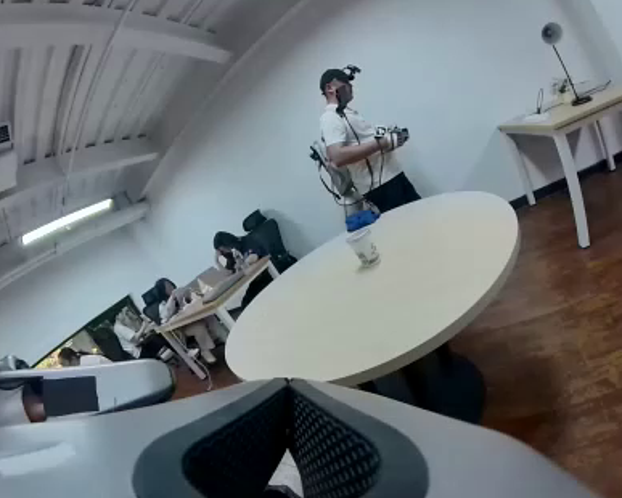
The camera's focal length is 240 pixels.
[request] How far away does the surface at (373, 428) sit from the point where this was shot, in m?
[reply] 0.06
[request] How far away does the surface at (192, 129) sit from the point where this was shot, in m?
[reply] 2.46
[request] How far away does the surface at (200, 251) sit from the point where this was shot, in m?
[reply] 3.19
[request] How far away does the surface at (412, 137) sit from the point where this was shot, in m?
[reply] 1.79
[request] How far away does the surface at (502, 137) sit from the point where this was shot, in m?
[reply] 1.51
